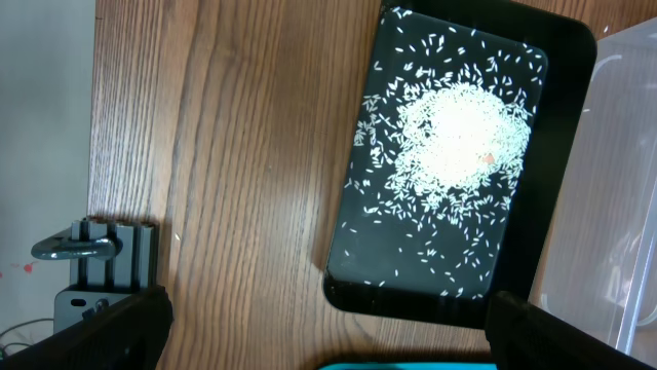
- depth of the spot at pixel column 259, row 76
(Unit: mm) Digits only.
= 280
- The spot at pixel column 364, row 101 further away than the spot at pixel column 61, row 25? Reply YES or NO.
= NO
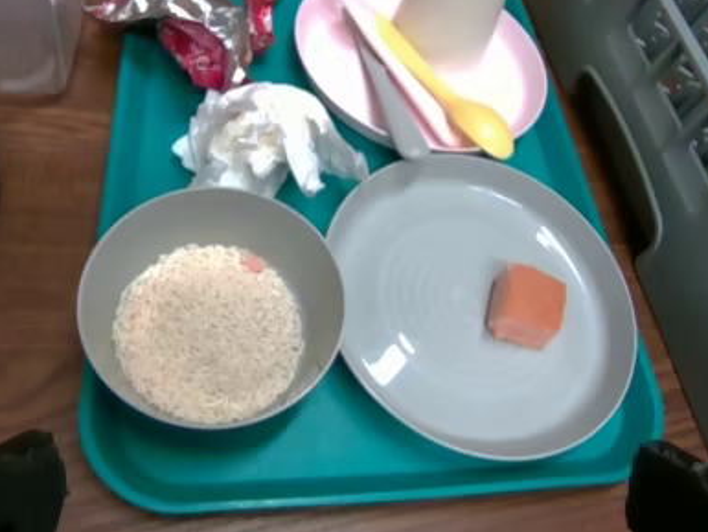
- depth of the spot at pixel column 383, row 415
(Unit: mm) Digits only.
= 308
- The spot at pixel column 146, row 407 further away than the spot at pixel column 160, row 153? Reply YES or NO.
= NO
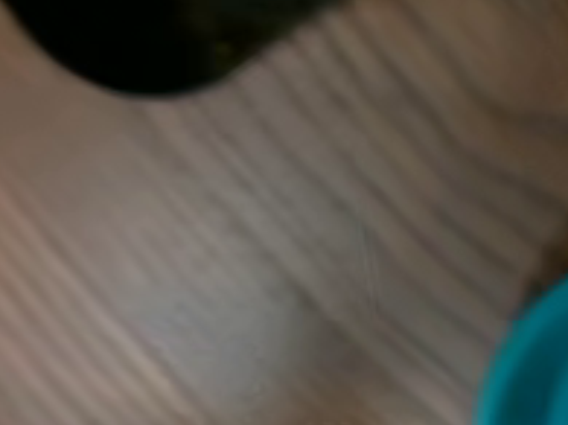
- depth of the spot at pixel column 435, row 161
(Unit: mm) Digits only.
= 193
